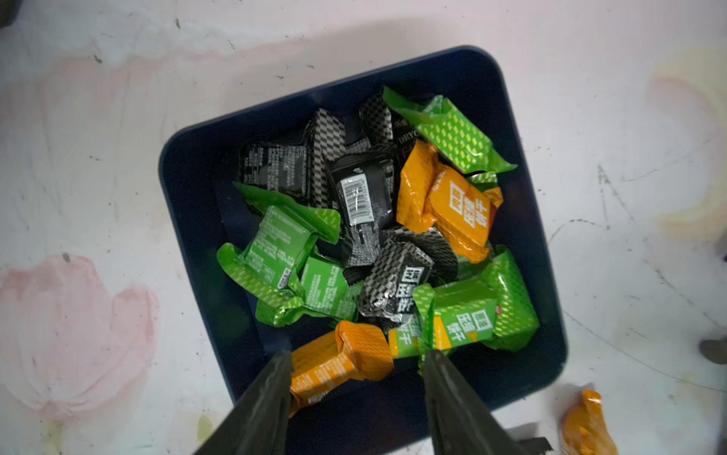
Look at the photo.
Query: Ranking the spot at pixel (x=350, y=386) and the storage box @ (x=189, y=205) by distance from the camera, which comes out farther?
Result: The spot at pixel (x=350, y=386).
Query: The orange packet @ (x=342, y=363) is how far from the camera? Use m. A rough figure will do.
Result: 0.16 meters.
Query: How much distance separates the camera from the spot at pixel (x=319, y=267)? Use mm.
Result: 169 millimeters.
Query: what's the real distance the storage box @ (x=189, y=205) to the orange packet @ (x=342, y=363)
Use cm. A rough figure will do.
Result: 13 centimeters.
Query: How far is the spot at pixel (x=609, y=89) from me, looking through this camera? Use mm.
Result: 204 millimeters.
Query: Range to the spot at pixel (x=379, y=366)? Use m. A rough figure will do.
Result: 0.17 meters.
